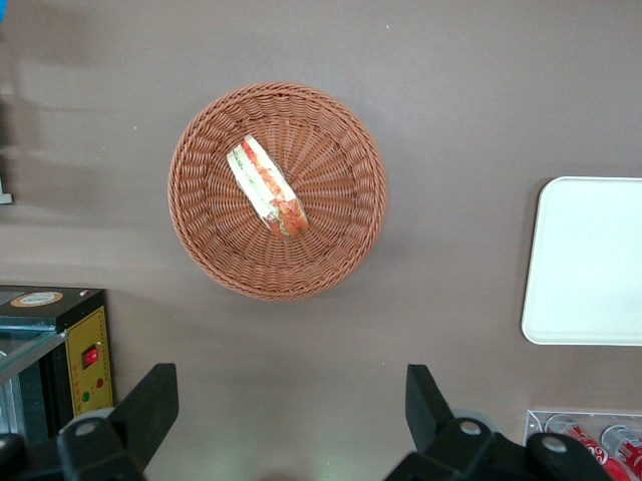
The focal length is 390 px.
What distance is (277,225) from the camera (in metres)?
0.46

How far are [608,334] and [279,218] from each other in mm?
560

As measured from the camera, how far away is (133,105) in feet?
1.80

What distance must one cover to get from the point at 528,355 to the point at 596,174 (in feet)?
0.97

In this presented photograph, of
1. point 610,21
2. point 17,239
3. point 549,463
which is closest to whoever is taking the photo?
point 549,463

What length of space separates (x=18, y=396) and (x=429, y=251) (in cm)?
59.1

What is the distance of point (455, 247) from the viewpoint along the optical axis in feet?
1.94

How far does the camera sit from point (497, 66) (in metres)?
0.54

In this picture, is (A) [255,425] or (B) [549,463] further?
(A) [255,425]

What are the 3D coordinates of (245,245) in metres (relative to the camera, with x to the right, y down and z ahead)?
(-0.116, -0.001, 0.578)

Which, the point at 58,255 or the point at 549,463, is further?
the point at 58,255

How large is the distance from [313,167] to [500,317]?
37.6 cm

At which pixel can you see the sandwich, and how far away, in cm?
(266, 187), 46.6 cm

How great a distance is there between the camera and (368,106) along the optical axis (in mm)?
548

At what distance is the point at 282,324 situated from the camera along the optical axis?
62.1 centimetres

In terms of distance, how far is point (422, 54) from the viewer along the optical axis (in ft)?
1.75

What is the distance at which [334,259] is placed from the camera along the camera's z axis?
1.856 feet

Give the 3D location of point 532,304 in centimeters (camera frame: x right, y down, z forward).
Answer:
(32.7, 9.2, 60.7)
